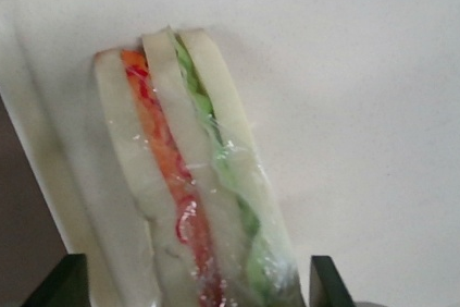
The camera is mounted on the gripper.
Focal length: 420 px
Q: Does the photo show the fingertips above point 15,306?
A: Yes
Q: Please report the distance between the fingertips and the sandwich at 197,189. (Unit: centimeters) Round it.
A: Around 4 centimeters
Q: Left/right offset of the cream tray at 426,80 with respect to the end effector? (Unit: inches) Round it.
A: Right 4 inches
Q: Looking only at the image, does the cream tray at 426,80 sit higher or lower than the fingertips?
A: Higher
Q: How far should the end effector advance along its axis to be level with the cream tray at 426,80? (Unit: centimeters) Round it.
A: Around 6 centimeters
